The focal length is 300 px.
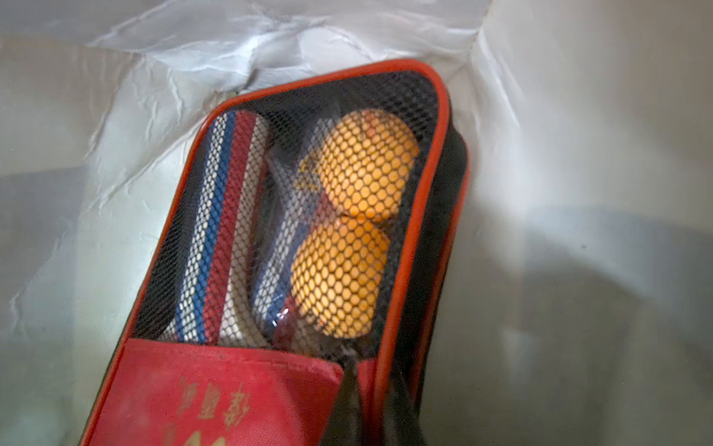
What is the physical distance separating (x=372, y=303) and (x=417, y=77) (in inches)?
2.58

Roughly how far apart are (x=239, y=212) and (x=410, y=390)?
8.4 cm

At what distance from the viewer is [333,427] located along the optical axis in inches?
2.78

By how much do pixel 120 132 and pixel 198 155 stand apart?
5.1 centimetres

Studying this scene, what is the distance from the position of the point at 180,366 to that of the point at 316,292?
74 millimetres

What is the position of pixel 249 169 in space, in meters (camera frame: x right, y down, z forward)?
(-0.042, -0.020, 0.120)

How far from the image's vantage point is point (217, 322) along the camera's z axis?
119mm

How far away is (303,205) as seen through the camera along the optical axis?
10.5cm

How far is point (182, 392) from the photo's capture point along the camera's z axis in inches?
4.76

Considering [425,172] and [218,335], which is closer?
[425,172]

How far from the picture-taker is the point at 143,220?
0.167 meters

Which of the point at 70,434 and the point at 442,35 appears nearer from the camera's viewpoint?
the point at 442,35

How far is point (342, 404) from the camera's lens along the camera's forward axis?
7.7cm

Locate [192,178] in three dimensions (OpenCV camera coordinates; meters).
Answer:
(-0.073, -0.019, 0.136)

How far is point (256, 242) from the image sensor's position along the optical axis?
0.119m

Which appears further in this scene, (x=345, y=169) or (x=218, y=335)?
(x=218, y=335)

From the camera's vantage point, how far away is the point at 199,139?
0.441 ft

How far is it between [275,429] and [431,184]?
82mm

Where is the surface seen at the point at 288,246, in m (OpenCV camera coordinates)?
(-0.023, 0.007, 0.105)

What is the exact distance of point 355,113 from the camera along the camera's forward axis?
0.100 metres

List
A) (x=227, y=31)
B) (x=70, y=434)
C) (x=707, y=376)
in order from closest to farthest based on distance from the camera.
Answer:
1. (x=707, y=376)
2. (x=227, y=31)
3. (x=70, y=434)

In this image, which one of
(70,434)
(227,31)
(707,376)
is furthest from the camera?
(70,434)

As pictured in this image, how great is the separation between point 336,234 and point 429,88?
0.167 feet
